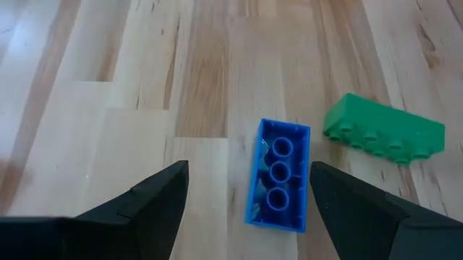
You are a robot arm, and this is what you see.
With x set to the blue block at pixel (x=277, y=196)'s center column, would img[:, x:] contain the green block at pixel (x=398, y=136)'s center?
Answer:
Yes
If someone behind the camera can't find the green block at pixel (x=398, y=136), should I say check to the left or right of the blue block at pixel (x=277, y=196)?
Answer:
Right
